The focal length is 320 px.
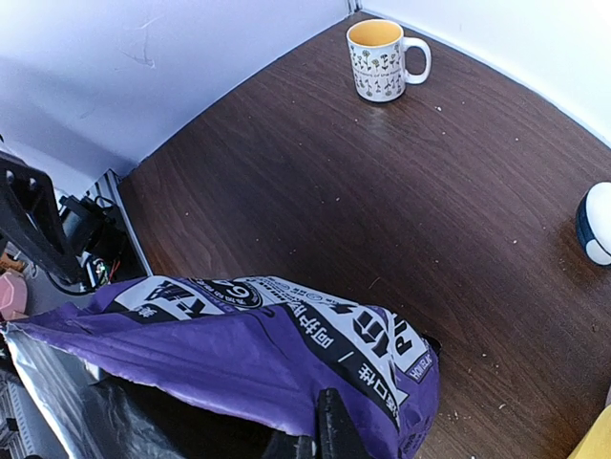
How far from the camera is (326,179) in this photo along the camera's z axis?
47.2 centimetres

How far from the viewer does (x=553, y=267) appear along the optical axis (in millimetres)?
337

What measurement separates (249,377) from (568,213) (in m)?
0.476

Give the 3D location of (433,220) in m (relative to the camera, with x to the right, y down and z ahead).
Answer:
(0.163, -0.009, 0.407)

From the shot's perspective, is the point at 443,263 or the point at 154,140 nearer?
the point at 443,263

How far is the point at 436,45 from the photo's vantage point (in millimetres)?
563

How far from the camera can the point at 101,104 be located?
1.689ft

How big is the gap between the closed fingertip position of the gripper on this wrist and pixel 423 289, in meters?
0.311

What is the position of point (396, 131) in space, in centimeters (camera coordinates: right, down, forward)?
(13.6, -15.1, 48.4)

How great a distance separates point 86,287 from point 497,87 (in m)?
0.833

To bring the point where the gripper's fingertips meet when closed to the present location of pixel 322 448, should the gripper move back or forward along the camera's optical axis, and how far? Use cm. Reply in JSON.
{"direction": "back", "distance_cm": 2.9}

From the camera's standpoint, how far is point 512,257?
1.176 feet

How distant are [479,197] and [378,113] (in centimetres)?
21.7

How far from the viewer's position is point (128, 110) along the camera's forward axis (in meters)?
0.561

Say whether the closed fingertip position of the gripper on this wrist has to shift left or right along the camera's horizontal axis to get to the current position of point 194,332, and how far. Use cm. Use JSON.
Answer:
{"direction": "left", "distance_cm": 3.8}

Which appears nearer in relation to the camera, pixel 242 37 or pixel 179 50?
pixel 179 50

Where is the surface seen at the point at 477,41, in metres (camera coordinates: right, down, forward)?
(0.335, -0.370, 0.515)

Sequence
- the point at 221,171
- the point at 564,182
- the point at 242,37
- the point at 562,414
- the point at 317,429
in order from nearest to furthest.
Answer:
1. the point at 317,429
2. the point at 562,414
3. the point at 564,182
4. the point at 221,171
5. the point at 242,37

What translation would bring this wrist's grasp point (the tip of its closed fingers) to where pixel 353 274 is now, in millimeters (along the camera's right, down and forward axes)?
(52, 5, 309)

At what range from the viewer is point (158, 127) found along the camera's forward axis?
63.1 cm

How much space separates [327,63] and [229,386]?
2.109 ft

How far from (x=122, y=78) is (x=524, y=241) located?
0.729 meters

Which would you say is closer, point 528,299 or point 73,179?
point 528,299

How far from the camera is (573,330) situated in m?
0.296

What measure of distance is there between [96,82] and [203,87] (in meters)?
0.235

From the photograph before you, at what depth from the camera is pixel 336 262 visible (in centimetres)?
41.3

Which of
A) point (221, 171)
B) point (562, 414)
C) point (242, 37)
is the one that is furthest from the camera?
point (242, 37)
